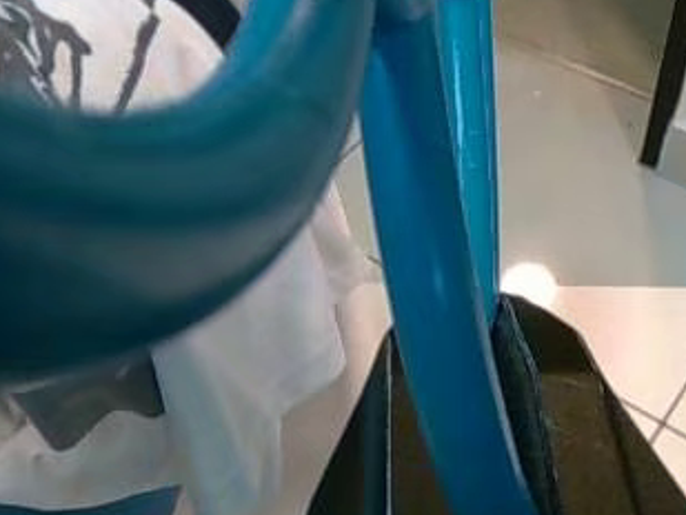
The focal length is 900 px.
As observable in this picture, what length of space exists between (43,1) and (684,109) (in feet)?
2.945

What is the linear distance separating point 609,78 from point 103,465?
1.062 meters

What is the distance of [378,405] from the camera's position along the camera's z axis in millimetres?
79

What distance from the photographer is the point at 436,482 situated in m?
0.073

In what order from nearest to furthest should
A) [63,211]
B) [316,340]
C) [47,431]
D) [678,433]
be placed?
[63,211] < [47,431] < [316,340] < [678,433]

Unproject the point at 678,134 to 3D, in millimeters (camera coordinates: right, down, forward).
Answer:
(404, -149, 1058)

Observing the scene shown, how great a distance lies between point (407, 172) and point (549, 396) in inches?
1.15

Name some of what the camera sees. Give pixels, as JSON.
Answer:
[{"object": "hanger", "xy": [431, 194]}]

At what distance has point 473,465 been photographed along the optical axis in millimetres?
65

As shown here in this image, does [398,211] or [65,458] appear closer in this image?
[398,211]

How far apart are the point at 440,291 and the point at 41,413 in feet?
0.830

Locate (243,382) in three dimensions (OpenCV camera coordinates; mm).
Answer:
(-36, 45, 330)

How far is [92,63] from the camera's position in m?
0.293

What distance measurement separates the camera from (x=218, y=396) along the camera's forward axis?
0.322 metres

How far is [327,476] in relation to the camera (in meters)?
0.079

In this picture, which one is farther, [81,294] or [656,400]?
[656,400]

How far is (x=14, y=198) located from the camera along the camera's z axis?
0.054 meters

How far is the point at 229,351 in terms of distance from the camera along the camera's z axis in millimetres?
324
